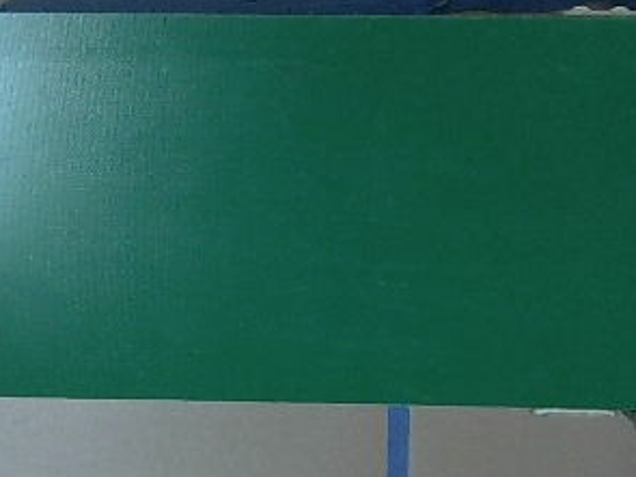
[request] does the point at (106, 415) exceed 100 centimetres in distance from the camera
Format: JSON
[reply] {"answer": false}
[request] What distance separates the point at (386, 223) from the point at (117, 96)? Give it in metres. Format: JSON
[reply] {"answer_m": 0.114}
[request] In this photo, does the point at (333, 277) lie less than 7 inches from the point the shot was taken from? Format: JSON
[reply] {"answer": false}
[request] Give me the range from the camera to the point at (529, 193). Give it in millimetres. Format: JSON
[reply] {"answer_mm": 384}
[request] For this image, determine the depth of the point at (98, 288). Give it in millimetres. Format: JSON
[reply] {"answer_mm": 392}
